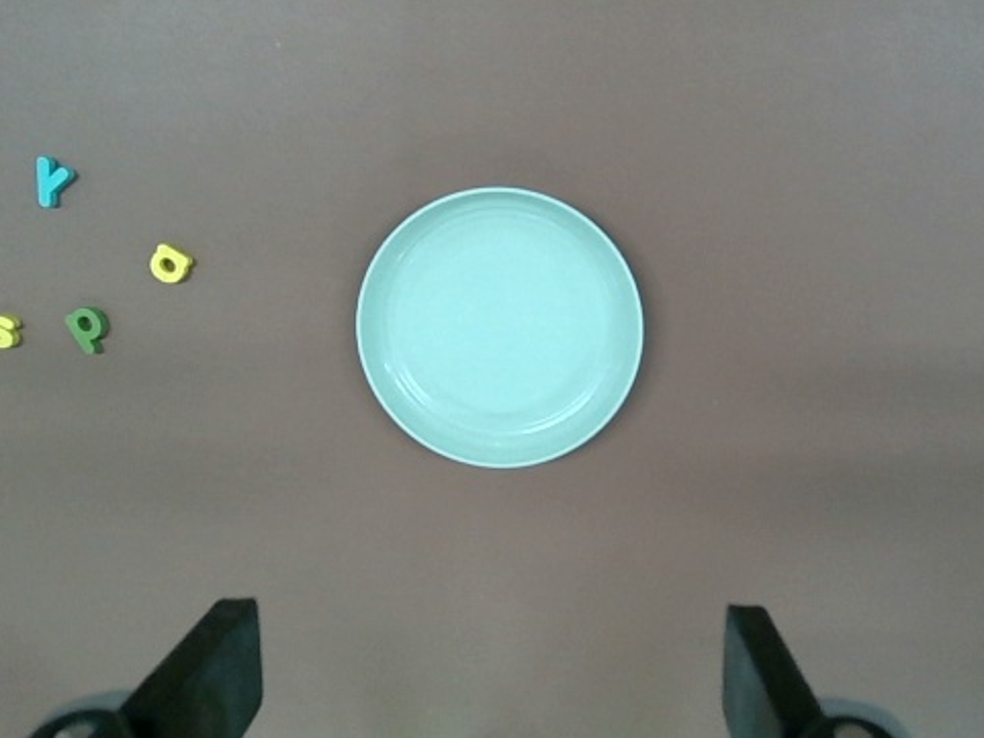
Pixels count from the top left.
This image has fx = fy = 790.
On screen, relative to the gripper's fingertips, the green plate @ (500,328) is higher.
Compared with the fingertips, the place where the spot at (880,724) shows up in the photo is lower.
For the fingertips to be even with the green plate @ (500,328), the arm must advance 41 centimetres.
